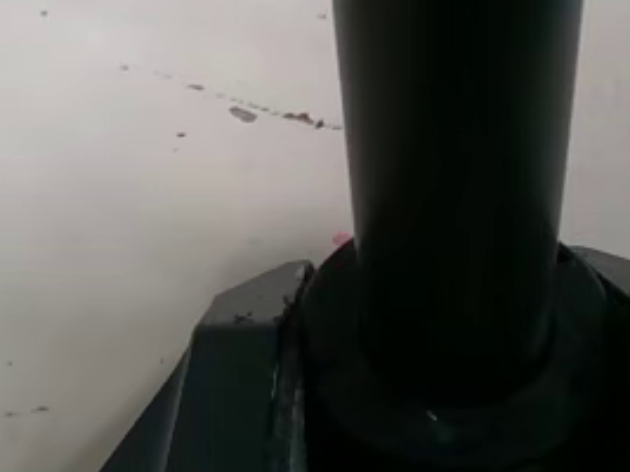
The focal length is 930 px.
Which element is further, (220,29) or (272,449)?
(220,29)

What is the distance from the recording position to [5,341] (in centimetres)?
11.3

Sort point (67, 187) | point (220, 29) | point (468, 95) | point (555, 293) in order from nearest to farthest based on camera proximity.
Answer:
point (468, 95) < point (555, 293) < point (67, 187) < point (220, 29)

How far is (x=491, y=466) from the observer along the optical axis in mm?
72

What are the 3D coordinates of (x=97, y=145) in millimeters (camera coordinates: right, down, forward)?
(-31, -13, 135)

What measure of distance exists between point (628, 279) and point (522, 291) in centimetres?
1.6

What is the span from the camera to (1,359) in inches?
4.36

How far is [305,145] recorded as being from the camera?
136 millimetres

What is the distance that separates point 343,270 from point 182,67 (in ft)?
0.234

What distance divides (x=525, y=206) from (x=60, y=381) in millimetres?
64

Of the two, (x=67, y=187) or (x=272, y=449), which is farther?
(x=67, y=187)

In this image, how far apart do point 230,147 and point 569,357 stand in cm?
7.0

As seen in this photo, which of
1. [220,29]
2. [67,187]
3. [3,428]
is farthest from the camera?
[220,29]

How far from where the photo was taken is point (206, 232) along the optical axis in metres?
0.124

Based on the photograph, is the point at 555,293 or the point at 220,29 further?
the point at 220,29

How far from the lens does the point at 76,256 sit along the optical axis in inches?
4.76

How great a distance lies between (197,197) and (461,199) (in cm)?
6.8

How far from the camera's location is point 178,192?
128mm

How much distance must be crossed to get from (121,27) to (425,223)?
101mm

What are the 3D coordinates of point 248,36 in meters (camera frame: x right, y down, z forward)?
(-0.011, -0.033, 0.153)

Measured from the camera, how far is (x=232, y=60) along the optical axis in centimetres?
14.8

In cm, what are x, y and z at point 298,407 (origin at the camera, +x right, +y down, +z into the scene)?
(-0.1, 1.3, 7.4)

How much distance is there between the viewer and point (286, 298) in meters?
0.084
